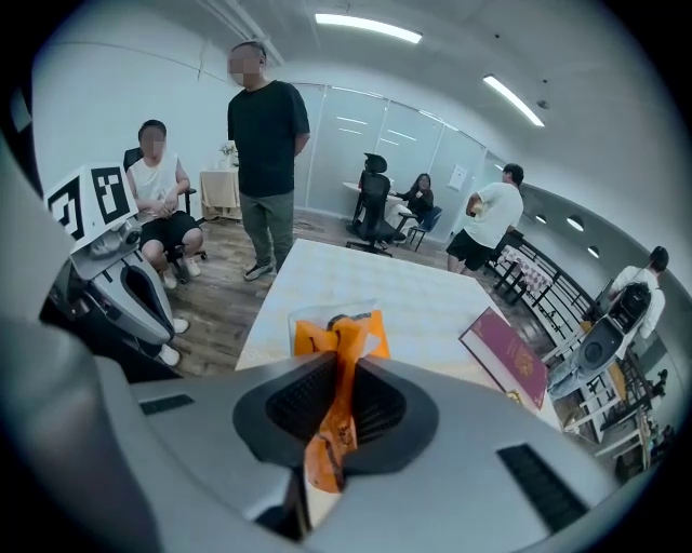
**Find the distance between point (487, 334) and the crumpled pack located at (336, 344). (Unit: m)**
0.456 metres.

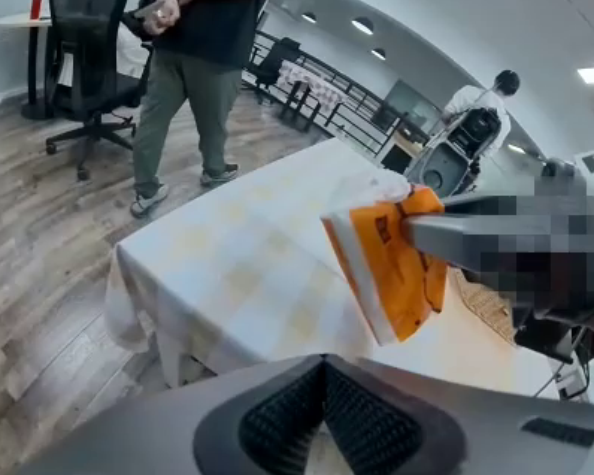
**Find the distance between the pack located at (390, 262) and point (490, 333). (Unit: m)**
0.514 metres.

